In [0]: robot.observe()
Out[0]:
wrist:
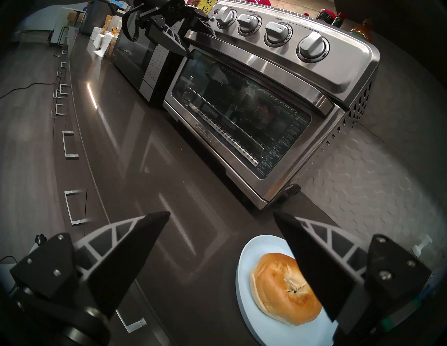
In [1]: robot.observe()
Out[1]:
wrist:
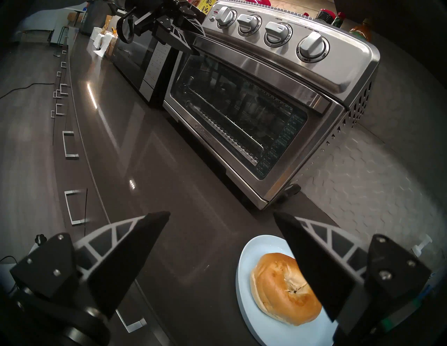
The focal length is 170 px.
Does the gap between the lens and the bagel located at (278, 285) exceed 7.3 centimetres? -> Yes.
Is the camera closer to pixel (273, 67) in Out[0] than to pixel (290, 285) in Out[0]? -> No.
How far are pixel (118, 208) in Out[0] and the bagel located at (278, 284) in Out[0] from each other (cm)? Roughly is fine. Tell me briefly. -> About 21 centimetres, straight-line.
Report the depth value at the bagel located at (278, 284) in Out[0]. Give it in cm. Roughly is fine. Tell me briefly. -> 18 centimetres, roughly.
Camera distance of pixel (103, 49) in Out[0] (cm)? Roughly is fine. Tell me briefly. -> Maybe 70 centimetres.
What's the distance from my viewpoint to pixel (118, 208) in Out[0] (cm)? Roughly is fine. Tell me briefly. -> Maybe 20 centimetres.
